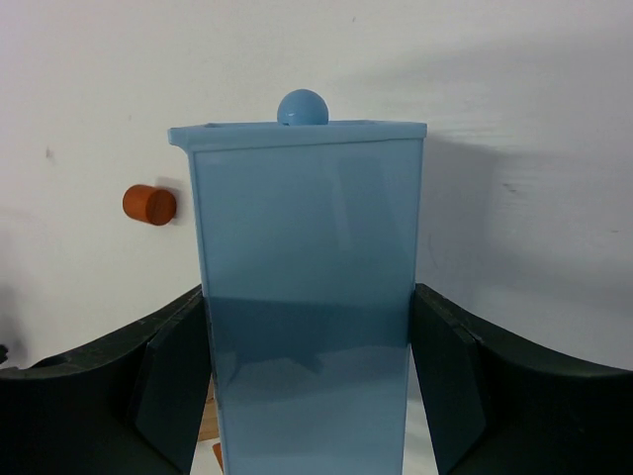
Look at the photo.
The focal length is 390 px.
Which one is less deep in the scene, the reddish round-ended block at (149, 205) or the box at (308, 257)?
The box
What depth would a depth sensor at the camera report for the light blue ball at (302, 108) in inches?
Roughly 4.8 in
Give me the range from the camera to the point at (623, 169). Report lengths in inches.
Roughly 6.7 in
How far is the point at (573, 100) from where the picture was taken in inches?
Roughly 7.0 in
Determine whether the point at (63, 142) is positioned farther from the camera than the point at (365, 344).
Yes
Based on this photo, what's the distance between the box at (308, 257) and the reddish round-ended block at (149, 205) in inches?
Roughly 8.4 in
